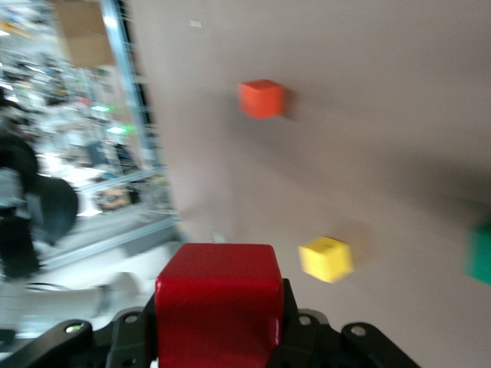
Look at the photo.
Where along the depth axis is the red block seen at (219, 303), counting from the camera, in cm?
11.8cm

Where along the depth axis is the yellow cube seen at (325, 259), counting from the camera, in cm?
44.8cm

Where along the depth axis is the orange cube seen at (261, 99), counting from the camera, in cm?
47.6cm

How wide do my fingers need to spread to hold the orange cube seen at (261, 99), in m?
0.077m

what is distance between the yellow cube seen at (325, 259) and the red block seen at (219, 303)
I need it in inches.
14.2in

